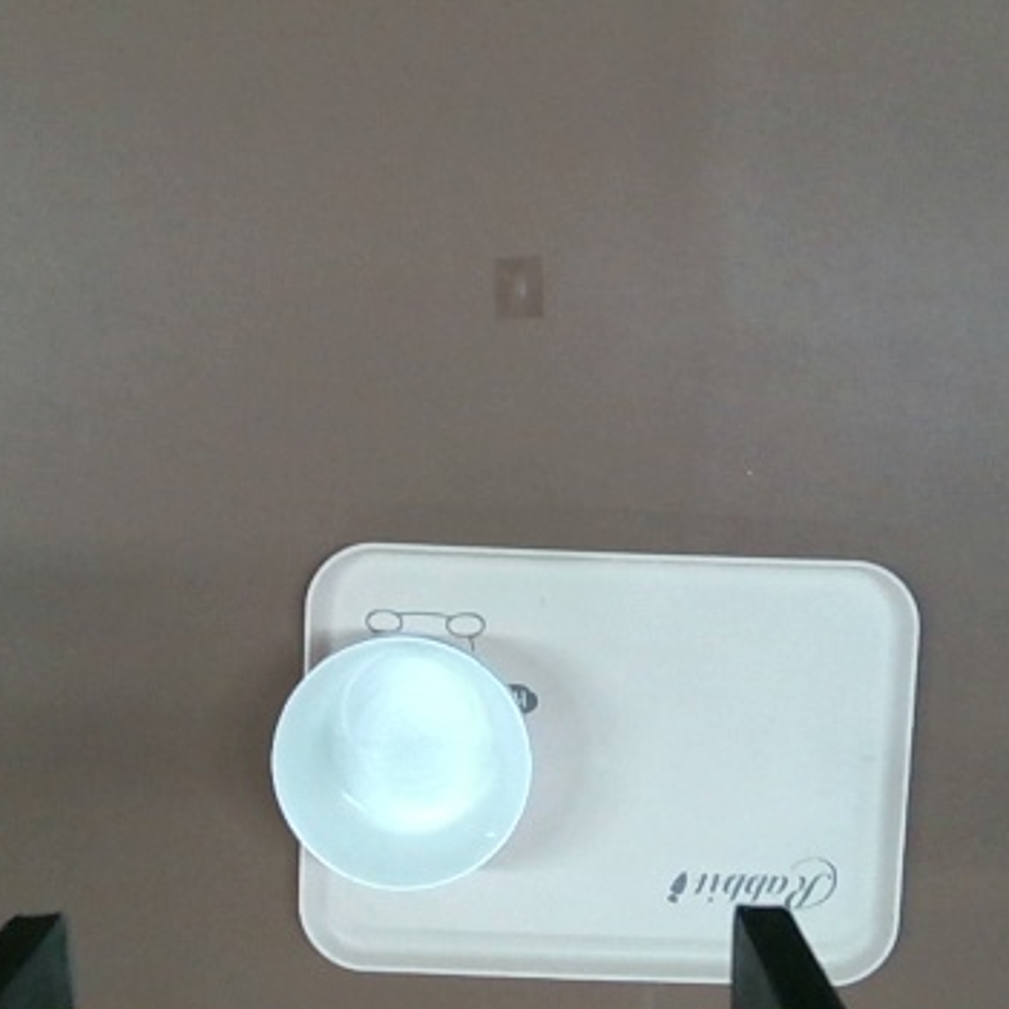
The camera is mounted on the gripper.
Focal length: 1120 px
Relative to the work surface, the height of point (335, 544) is 0 centimetres.
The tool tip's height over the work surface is 40 centimetres.
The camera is 56 centimetres above the work surface.
